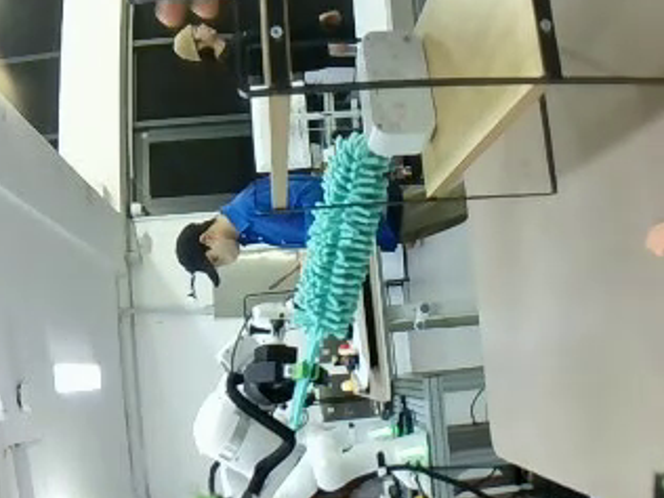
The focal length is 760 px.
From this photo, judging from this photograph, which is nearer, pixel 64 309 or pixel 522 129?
pixel 522 129

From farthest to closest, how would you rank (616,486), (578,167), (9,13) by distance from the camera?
1. (9,13)
2. (578,167)
3. (616,486)

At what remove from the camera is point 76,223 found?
4820 millimetres

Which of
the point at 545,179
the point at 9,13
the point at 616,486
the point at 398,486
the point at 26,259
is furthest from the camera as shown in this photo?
the point at 9,13

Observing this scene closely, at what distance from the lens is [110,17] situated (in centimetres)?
567.0

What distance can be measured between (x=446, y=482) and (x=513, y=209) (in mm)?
1428

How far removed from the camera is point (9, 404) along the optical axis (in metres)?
3.439

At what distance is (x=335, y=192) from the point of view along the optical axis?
98.0cm

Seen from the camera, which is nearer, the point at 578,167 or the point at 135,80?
the point at 578,167

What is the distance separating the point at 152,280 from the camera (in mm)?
5895

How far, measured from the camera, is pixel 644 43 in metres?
0.627

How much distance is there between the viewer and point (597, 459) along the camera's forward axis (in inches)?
31.38

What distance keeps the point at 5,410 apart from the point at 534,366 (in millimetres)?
3085

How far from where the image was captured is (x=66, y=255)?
4620 millimetres

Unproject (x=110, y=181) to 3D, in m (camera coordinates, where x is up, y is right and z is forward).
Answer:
(0.523, -1.707, 5.627)

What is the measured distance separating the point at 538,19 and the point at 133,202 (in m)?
5.859

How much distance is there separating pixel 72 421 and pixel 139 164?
2.424 metres

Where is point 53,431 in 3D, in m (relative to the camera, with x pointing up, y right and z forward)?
(-1.015, -1.601, 4.020)

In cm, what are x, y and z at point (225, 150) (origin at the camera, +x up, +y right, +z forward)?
(81.2, -87.8, 614.0)

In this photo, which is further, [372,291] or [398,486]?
[398,486]

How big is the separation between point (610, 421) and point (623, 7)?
1.420ft

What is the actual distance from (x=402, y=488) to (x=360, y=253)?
1815mm

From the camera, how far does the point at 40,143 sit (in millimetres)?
4186
